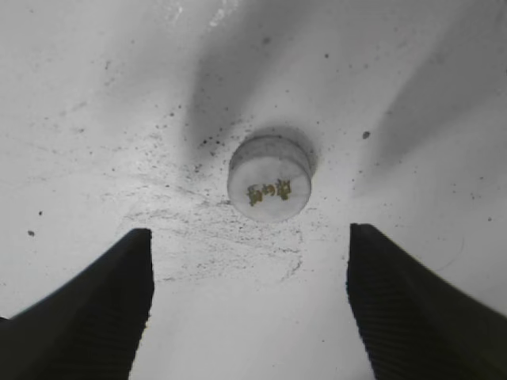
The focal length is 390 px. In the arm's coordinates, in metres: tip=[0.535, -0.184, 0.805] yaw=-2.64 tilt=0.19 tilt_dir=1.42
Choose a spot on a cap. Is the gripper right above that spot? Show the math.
Cap: at (269, 177)
Spot straight below the gripper: (256, 218)
Offset right in the picture: about 0.004 m
Offset up in the picture: about 0.017 m
Picture right, in the arm's axes = (cos(yaw), sin(yaw)) = (cos(-2.64), sin(-2.64)) = (-0.877, -0.481)
Picture up, in the arm's axes = (-sin(yaw), cos(yaw)) = (0.481, -0.877)
Move = offset right * picture right + offset up * picture up = 0.004 * (-0.877, -0.481) + 0.017 * (0.481, -0.877) = (0.005, -0.017) m
Goal = tip + move = (0.535, -0.184) + (0.005, -0.017) = (0.540, -0.201) m
Length of the move = sqrt(0.005^2 + (-0.017)^2) = 0.018 m
Lined up (within 0.02 m)? 0.018 < 0.02, so yes
